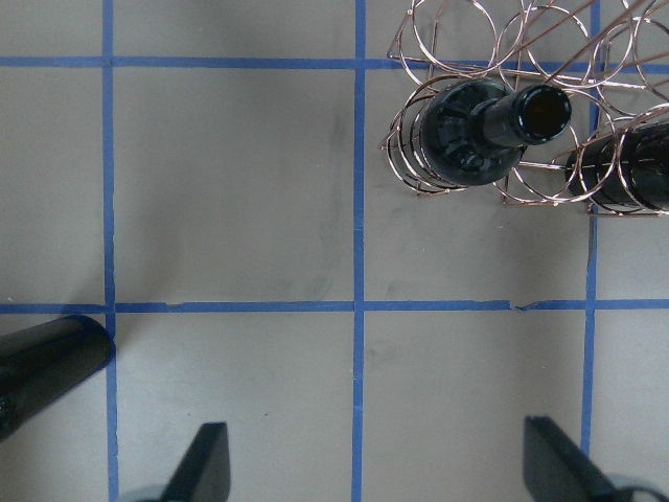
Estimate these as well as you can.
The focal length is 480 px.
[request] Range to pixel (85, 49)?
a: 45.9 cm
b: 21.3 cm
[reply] a
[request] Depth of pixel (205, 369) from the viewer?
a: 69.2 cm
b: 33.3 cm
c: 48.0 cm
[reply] c
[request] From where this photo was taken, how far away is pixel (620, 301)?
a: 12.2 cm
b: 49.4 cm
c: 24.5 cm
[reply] b
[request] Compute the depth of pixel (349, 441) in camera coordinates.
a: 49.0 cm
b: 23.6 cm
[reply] a
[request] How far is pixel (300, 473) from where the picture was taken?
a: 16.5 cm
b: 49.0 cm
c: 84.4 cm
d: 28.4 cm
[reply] b
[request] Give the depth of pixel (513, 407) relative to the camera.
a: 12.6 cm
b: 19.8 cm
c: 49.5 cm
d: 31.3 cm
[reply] c
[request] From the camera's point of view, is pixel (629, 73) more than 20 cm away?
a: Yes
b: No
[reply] a
